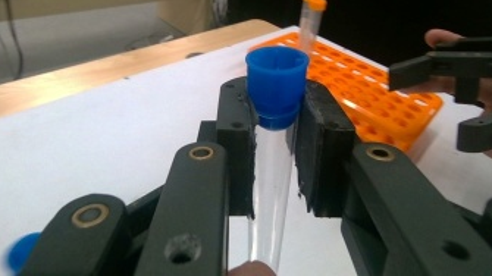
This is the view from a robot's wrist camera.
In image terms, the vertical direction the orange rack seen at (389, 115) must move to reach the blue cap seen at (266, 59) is up.
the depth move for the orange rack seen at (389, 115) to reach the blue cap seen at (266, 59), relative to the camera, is closer
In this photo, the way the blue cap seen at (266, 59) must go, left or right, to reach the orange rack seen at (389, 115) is right.
